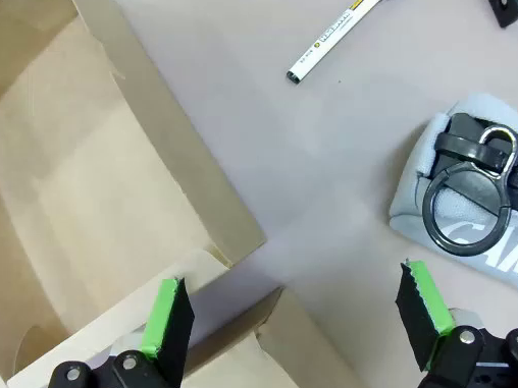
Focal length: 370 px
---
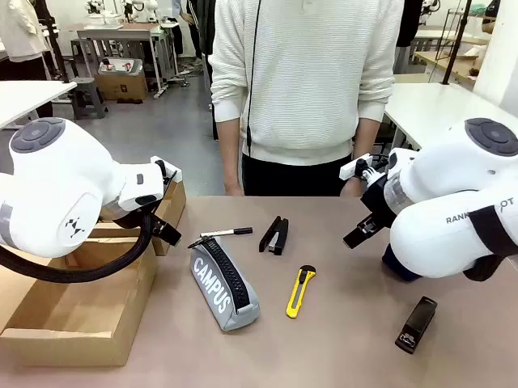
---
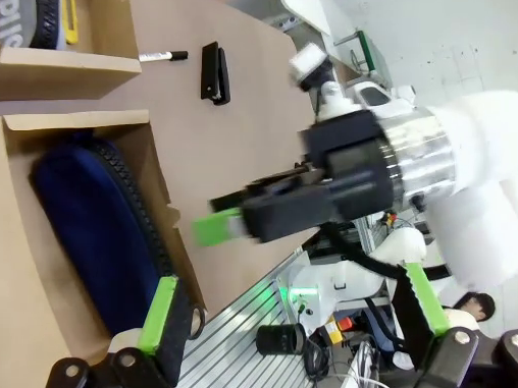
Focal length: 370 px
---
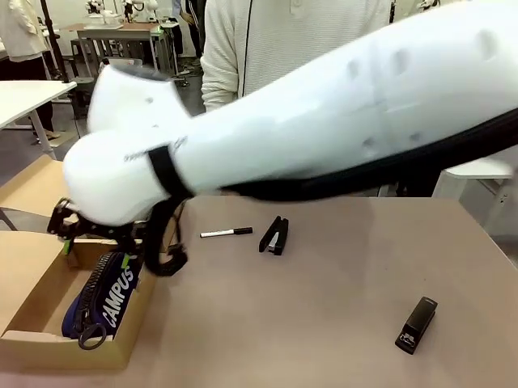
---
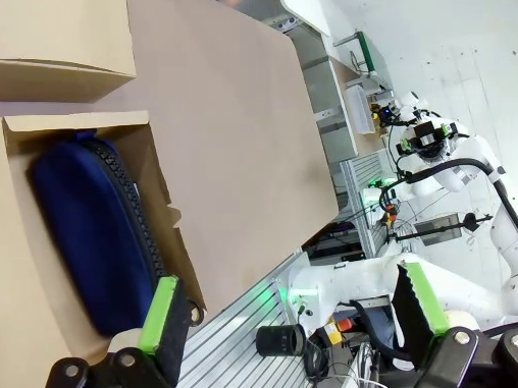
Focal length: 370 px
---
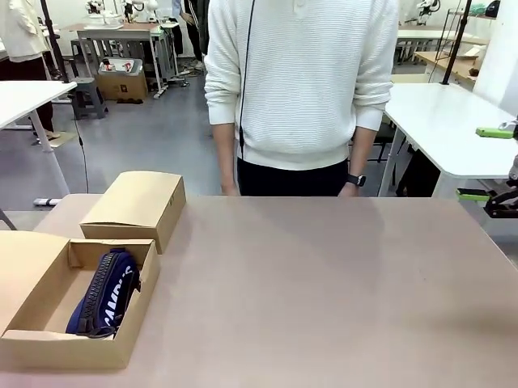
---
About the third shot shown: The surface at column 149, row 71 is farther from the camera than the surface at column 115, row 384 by 44.8 centimetres.
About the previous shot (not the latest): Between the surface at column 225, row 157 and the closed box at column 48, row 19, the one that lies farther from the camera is the surface at column 225, row 157.
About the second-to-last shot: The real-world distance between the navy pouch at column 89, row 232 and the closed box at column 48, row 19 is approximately 21.9 centimetres.
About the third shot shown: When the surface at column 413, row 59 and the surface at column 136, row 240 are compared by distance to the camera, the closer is the surface at column 136, row 240.
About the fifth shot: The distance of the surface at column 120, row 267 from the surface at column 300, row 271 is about 78.6 centimetres.
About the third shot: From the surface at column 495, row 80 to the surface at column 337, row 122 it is 354.5 centimetres.
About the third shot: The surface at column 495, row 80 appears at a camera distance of 289.4 centimetres.
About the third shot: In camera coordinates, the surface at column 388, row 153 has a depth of 28.5 centimetres.
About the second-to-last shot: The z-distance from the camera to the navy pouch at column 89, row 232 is 34.8 centimetres.
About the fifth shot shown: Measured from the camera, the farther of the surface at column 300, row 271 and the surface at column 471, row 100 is the surface at column 471, row 100.
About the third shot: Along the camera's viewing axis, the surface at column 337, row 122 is 29.6 centimetres out.
